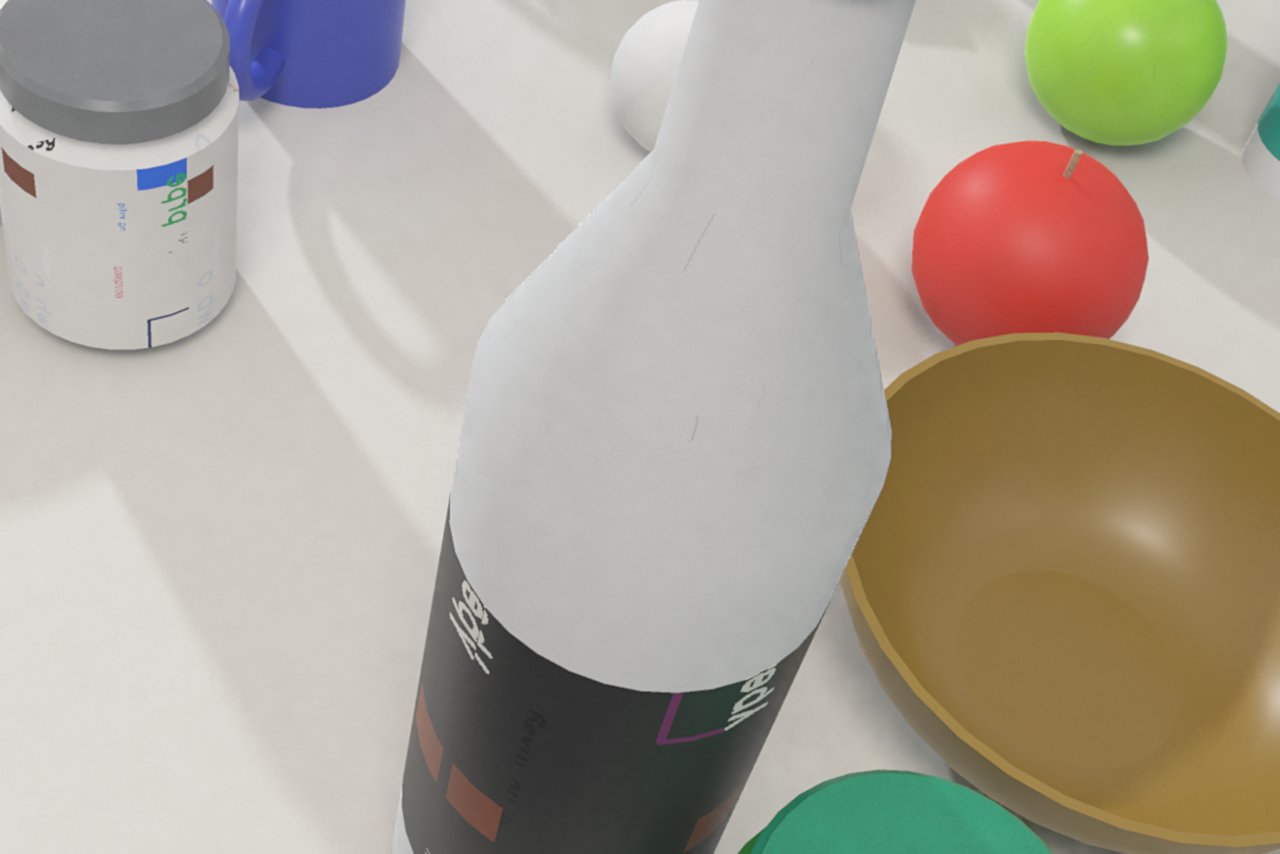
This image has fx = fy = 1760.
Q1. How far away does the point at (243, 220) sit from the point where this was shot? No need to be exact.
A1. 58 centimeters

Q2. When you look at this photo, can you tell me which of the two, the point at (547, 518) or the bowl at (1084, 588), is positioned farther away from the camera that took it?
A2. The bowl at (1084, 588)

Q3. What's the camera depth reading for the jar at (118, 167)? No need to be exact.
A3. 48 centimeters

